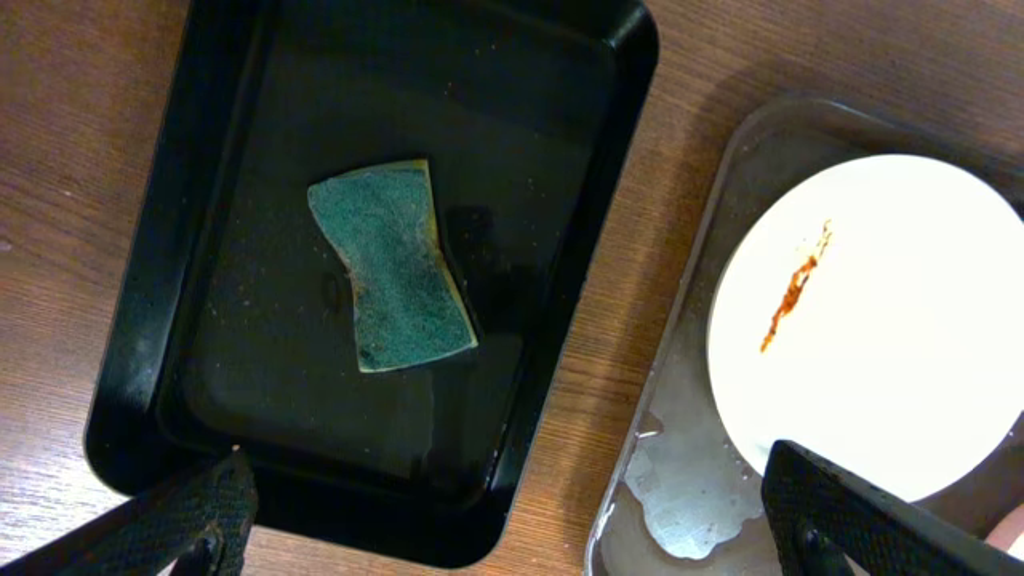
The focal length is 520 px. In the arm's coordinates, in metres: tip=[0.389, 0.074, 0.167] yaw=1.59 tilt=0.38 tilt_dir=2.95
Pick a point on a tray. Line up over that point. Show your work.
Tray: at (332, 87)
Going straight down, the gripper lands at: (483, 324)
Error right in the picture ≈ -0.075 m
Error up in the picture ≈ 0.117 m
Picture right, in the arm's axes = (cos(yaw), sin(yaw)) = (cos(1.59), sin(1.59)) = (-0.019, 1.000)
Picture up, in the arm's axes = (-sin(yaw), cos(yaw)) = (-1.000, -0.019)
Move = error right · picture right + error up · picture up = -0.075 · (-0.019, 1.000) + 0.117 · (-1.000, -0.019) = (-0.116, -0.077) m
Goal = tip + move = (0.389, 0.074) + (-0.116, -0.077) = (0.273, -0.003) m
Distance to move = √((-0.116)² + (-0.077)²) = 0.139 m
Lined up before the move (within 0.02 m)? 0.139 ≥ 0.02, so no
